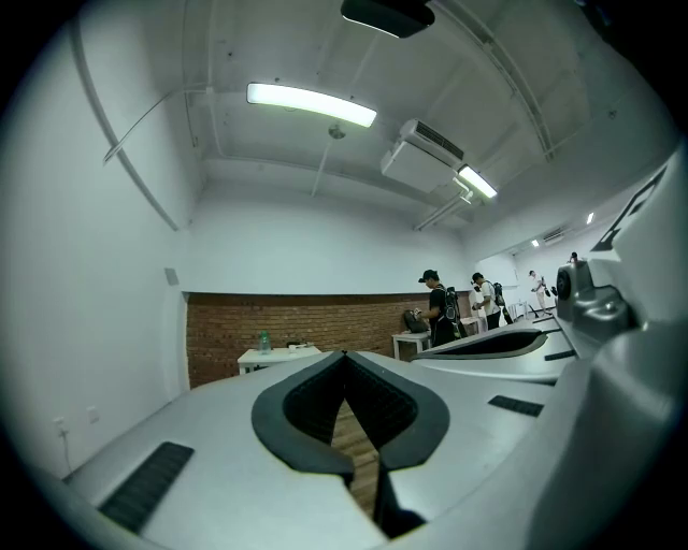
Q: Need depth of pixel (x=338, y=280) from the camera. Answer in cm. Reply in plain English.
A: Pixel (x=338, y=280) sits about 226 centimetres away.
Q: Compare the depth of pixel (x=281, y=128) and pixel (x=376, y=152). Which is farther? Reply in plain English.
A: Probably pixel (x=376, y=152).
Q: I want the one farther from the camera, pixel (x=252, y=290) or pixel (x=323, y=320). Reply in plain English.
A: I think pixel (x=323, y=320).
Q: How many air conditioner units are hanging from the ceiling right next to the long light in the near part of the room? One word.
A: One
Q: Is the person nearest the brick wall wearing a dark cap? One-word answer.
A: Yes
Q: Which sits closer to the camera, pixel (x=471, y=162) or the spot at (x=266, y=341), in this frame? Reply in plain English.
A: The spot at (x=266, y=341) sits closer.
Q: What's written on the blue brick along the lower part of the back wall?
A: The brick on the lower back wall is reddish-brown, not blue, and I can't see any writing on it.
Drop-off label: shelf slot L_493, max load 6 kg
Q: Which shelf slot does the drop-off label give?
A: The label gives shelf slot L_493.
